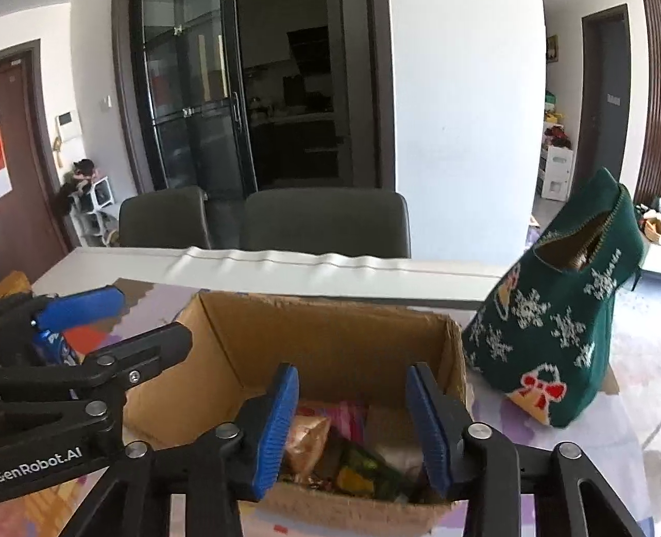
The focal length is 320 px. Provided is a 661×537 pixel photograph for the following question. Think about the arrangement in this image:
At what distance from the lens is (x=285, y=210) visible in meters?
0.665

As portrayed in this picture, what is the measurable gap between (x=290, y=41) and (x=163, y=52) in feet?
6.677

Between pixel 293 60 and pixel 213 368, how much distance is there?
3585 millimetres

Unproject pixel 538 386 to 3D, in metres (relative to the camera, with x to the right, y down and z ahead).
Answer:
(0.201, 0.113, 0.245)

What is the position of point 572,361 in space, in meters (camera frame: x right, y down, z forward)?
(0.220, 0.083, 0.219)

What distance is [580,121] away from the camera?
2.141 meters

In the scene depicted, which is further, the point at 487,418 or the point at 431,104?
the point at 431,104

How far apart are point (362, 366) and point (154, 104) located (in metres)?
1.931

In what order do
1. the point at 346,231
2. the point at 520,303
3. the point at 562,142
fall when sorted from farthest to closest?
1. the point at 562,142
2. the point at 346,231
3. the point at 520,303

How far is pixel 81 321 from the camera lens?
0.140 meters

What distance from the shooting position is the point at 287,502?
0.526ft

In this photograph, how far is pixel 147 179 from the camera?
170.1 cm

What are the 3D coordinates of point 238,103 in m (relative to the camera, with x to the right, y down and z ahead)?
(-0.452, -0.800, 1.343)

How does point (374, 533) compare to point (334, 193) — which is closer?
point (374, 533)

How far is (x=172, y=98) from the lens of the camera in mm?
1442

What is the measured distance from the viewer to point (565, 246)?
227mm

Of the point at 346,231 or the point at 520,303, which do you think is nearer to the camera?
the point at 520,303

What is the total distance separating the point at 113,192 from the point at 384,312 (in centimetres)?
219.7

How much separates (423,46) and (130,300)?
3.990ft

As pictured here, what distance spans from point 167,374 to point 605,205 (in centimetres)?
41.3

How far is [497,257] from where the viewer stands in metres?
1.308

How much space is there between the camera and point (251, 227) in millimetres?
688

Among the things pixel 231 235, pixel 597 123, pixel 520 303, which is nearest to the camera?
pixel 520 303
